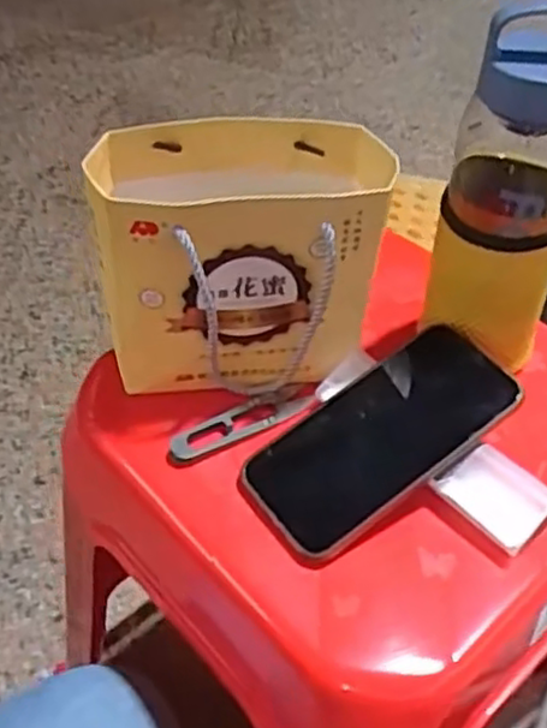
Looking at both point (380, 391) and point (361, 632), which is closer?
point (361, 632)

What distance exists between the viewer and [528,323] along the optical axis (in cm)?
51.9

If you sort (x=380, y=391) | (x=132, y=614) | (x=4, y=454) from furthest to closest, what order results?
(x=4, y=454) → (x=132, y=614) → (x=380, y=391)

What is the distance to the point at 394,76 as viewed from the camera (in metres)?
1.703

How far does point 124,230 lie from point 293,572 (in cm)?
20.4

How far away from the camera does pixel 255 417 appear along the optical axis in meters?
0.509

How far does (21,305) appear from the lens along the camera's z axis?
1230 mm

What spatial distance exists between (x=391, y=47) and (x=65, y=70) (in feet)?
2.189

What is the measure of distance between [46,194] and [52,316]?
289 millimetres

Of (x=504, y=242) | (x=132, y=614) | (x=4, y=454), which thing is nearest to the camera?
(x=504, y=242)

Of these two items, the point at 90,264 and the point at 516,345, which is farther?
the point at 90,264

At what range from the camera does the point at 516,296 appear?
1.668ft

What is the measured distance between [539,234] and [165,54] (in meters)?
1.442

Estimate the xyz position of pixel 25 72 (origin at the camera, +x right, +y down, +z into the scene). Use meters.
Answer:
(-0.487, -0.574, 1.594)

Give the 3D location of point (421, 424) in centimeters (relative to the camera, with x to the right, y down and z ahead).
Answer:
(10.7, 4.4, 59.7)

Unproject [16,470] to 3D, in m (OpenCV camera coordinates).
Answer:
(-0.324, 0.133, 1.041)

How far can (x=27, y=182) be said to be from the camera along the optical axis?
56.06 inches

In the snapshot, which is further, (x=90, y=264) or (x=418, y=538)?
(x=90, y=264)

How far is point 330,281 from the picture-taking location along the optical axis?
0.470 metres

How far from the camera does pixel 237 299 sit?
1.534 feet

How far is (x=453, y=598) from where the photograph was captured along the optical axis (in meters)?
0.439

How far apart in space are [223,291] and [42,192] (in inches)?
41.17

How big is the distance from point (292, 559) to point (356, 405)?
0.173 m
